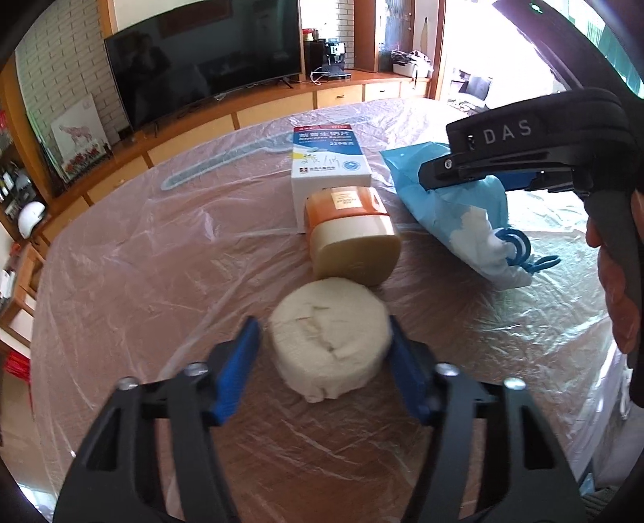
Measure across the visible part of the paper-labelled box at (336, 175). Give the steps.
Physical span ≈ 4.4 cm
Opposite edges: (291, 180), (371, 172)
Span in the image = √((371 − 291)² + (180 − 172)²) = 80 px
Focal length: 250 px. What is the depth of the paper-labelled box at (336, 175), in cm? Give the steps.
Depth = focal length × physical span ÷ span in the image = 250 × 4.4 ÷ 80 = 13.8 cm
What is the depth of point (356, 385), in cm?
9.6
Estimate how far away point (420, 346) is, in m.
0.09
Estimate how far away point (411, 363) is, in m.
0.08
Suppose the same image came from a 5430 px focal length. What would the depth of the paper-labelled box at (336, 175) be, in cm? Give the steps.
Depth = focal length × physical span ÷ span in the image = 5430 × 4.4 ÷ 80 = 298.7 cm
